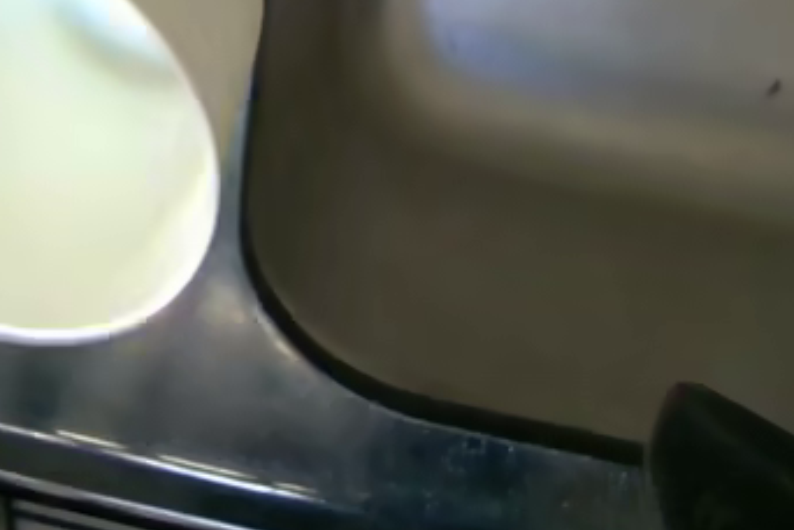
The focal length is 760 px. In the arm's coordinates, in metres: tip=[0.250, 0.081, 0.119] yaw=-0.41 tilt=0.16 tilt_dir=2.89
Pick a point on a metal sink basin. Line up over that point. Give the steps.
Metal sink basin: at (792, 161)
Where the gripper would land: (370, 50)
Offset right in the image ~ 0.142 m
Offset up in the image ~ -0.050 m
Image right, in the arm's axes = (cos(yaw), sin(yaw)) = (cos(-0.41), sin(-0.41)) = (0.917, -0.399)
Image up, in the arm's axes = (-sin(yaw), cos(yaw)) = (0.399, 0.917)
Move = offset right * image right + offset up * image up = 0.142 * (0.917, -0.399) + (-0.050) * (0.399, 0.917) = (0.110, -0.103) m
New position = tip + move = (0.250, 0.081) + (0.110, -0.103) = (0.360, -0.022) m
Distance to move = sqrt(0.110**2 + (-0.103)**2) = 0.151 m
Lined up to begin with (within 0.02 m)? 0.151 >= 0.02, so no
